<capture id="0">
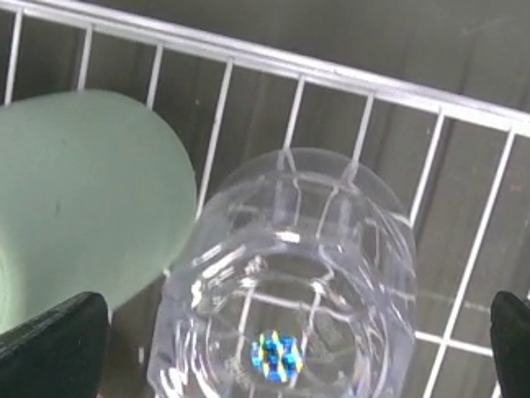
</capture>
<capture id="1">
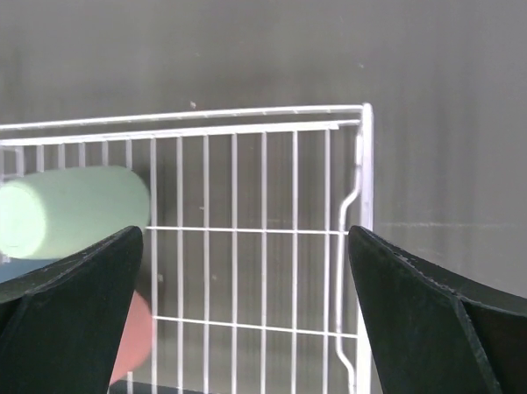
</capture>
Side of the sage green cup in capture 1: left.
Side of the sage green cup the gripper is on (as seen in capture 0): right
